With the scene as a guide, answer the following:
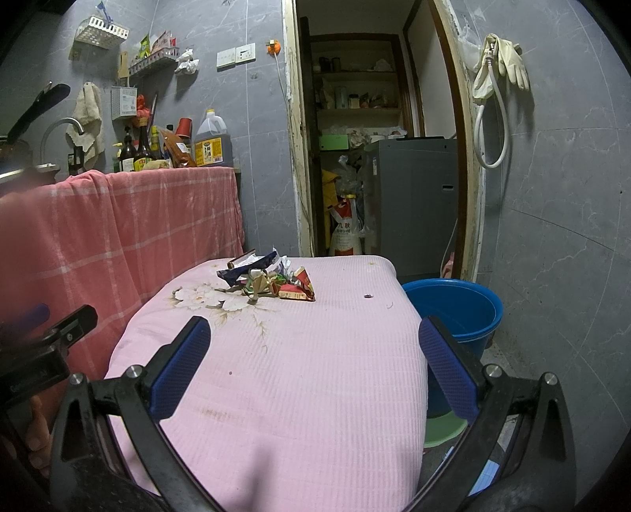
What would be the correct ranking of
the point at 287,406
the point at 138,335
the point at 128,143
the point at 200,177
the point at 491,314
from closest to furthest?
the point at 287,406 → the point at 138,335 → the point at 491,314 → the point at 200,177 → the point at 128,143

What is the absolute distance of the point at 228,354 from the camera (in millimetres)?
246

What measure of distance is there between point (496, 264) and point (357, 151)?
4.217ft

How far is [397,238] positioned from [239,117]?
3.218 ft

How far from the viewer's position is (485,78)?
1.734 feet

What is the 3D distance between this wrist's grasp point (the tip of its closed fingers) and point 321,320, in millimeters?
180

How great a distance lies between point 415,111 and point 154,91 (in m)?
1.921

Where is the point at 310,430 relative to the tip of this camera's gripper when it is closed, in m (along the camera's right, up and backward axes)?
(-0.001, -0.109, -0.027)

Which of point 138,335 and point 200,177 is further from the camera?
point 200,177

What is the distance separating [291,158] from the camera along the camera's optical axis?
0.849 m

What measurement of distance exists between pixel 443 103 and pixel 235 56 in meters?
1.271

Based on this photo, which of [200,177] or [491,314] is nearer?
[491,314]

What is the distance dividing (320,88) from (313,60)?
1.134 ft

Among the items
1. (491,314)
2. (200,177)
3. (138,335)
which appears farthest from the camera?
(200,177)

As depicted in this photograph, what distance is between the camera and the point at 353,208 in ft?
5.954

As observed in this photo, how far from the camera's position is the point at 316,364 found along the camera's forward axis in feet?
0.751

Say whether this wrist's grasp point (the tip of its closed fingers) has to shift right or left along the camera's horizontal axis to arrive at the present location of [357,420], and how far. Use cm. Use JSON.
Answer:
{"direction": "right", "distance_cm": 3.8}

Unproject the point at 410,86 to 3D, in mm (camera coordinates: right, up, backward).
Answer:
(865, 1422, -1617)

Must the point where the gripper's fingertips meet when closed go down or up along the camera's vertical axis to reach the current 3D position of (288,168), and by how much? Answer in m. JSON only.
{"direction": "up", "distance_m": 0.339}

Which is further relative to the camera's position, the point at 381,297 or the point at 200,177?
the point at 200,177

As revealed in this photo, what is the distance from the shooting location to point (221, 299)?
372 mm

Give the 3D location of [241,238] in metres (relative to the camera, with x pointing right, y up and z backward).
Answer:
(-0.256, 0.042, -0.877)

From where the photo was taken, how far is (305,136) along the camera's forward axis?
34.07 inches

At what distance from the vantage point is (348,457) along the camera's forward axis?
131 millimetres

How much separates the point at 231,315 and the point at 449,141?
4.434 feet

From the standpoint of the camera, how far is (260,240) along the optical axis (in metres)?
0.956

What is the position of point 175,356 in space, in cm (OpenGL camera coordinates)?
(-5.0, -4.0, -7.4)
